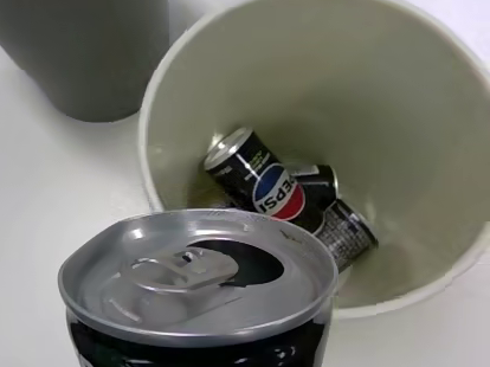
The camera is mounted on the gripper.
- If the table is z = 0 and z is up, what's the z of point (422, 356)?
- 0.0cm
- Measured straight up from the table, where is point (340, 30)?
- 20.6cm
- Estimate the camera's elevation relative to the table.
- 45.9cm
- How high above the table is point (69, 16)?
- 18.5cm
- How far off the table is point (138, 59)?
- 9.5cm
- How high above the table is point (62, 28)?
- 17.4cm
